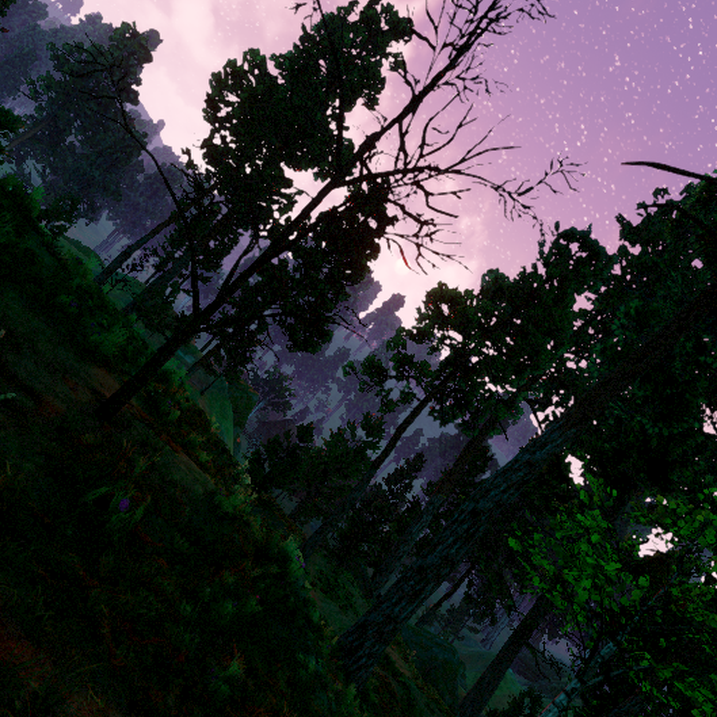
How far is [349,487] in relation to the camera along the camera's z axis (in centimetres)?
4869

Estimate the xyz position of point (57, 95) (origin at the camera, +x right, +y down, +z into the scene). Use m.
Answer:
(-53.05, -46.56, 80.67)

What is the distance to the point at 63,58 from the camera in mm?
79158

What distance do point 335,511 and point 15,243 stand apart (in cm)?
1922

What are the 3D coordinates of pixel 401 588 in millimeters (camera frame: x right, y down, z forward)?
(1210, 6301, 11703)

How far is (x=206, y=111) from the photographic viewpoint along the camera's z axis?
4272cm

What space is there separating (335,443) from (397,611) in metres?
38.5

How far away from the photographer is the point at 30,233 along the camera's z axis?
20.2ft

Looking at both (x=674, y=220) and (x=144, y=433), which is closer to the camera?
(x=144, y=433)

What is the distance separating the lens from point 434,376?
26518mm

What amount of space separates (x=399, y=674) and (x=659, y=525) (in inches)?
457

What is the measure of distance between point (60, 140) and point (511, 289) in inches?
3692

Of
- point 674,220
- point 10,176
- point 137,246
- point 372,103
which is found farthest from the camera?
point 372,103

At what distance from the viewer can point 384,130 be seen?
481cm

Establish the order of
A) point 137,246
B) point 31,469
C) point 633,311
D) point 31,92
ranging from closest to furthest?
point 31,469 < point 633,311 < point 137,246 < point 31,92

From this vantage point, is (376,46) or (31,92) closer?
(376,46)

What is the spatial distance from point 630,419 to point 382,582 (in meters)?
29.5

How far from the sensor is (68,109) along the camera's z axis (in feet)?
270

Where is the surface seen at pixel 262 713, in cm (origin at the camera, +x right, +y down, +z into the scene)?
(-79, 294, 358)

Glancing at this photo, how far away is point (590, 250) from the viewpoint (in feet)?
79.9

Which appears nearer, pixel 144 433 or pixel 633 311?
pixel 144 433

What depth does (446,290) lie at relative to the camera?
70.1ft

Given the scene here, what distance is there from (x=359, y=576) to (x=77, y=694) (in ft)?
132
